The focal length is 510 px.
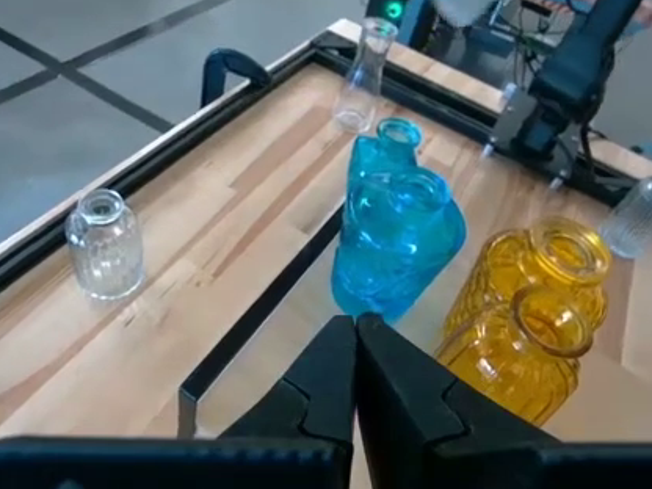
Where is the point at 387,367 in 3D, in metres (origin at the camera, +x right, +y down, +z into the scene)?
(0.010, 0.019, 0.079)

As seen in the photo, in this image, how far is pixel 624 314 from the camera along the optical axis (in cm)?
59.6

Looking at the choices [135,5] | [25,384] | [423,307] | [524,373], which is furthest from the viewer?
[135,5]

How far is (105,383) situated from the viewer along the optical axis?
0.409 meters

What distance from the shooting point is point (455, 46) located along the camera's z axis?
110.48 inches

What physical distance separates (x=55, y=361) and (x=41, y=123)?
1724 mm

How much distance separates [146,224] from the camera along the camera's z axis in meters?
0.528

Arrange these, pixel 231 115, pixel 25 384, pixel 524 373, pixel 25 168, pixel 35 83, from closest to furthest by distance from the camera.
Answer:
pixel 524 373
pixel 25 384
pixel 231 115
pixel 25 168
pixel 35 83

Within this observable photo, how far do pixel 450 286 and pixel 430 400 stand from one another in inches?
12.16

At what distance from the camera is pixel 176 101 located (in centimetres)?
210.4

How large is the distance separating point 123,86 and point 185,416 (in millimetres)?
2125

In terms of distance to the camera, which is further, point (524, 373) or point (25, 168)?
point (25, 168)

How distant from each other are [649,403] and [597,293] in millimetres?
125

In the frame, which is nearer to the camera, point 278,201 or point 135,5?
point 278,201

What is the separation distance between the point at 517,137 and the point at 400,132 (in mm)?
307

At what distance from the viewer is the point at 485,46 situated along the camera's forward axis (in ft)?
9.036

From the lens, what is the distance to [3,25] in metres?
2.182

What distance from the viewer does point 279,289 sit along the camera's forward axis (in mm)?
288

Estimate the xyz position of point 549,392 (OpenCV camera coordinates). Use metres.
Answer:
(0.095, 0.063, 0.216)

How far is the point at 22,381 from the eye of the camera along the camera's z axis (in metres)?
0.394

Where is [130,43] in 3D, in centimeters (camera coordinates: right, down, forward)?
(-90.3, -93.2, 232.3)

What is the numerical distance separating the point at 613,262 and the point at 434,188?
0.488 metres
